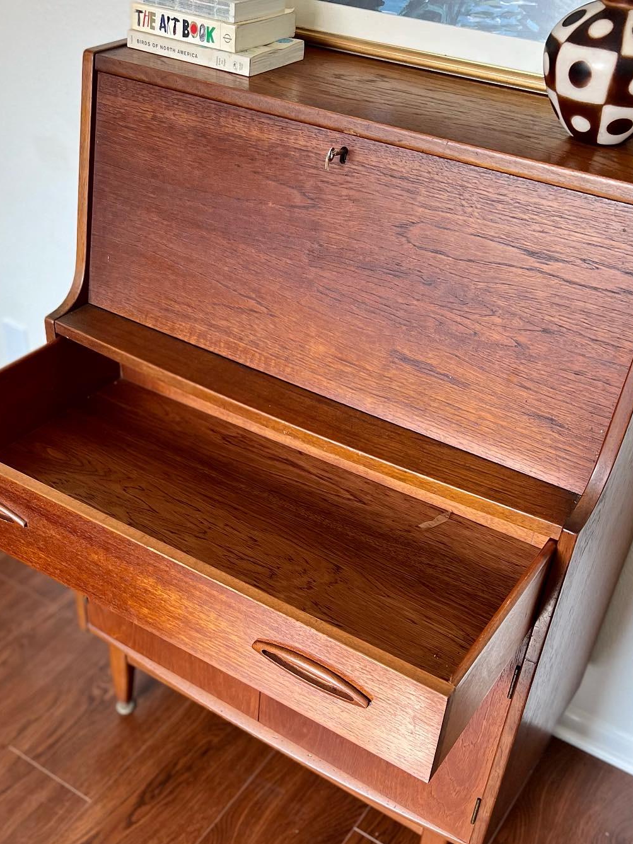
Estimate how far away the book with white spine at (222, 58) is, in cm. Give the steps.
Opposite edges: (128, 47), (303, 57)
Real span ≈ 20.6 cm
Span in pixels = √((303 − 128)² + (57 − 47)²) = 175 px
Focal length ≈ 910 px
Depth = focal length × real span / span in pixels = 910 × 20.6 / 175 = 107.1 cm
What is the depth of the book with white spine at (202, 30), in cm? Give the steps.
Opposite edges: (130, 26), (295, 27)
Real span ≈ 19.3 cm
Span in pixels = √((295 − 130)² + (27 − 26)²) = 165 px
Depth = focal length × real span / span in pixels = 910 × 19.3 / 165 = 106.4 cm
